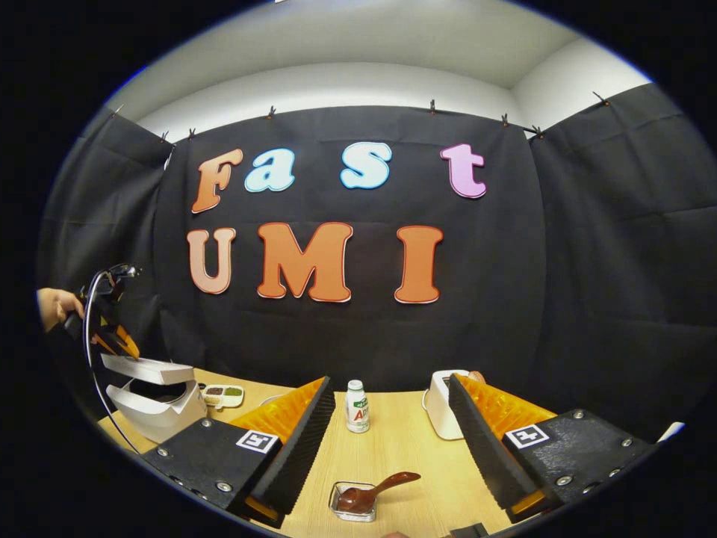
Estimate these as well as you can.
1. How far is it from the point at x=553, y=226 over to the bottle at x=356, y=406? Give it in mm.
979
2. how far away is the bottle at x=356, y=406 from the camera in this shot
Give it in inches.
19.4
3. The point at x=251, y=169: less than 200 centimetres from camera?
Yes.
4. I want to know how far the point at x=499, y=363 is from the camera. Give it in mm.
759
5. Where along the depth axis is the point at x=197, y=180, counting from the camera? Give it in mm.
883
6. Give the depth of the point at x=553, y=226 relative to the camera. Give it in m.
0.688
